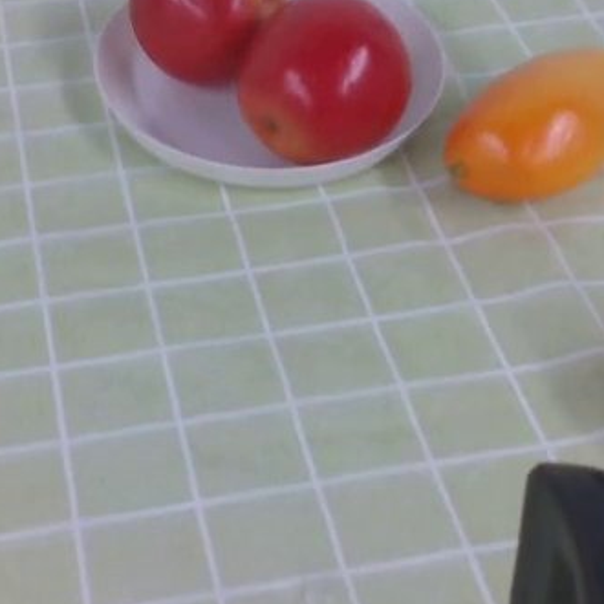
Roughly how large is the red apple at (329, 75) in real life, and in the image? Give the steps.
Real size ≈ 8.1 cm
Endpoints: (263, 142), (387, 18)
Size in the image = sqrt((387 - 263)^2 + (142 - 18)^2) = 175 px
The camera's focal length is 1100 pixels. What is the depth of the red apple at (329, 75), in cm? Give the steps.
Distance = focal length * real size / size in the image = 1100 * 8.1 / 175 = 50.9 cm
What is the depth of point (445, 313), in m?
0.490
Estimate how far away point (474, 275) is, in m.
0.505
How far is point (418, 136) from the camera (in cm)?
56.8
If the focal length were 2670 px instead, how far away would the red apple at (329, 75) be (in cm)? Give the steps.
Distance = focal length * real size / size in the image = 2670 * 8.1 / 175 = 123.6 cm
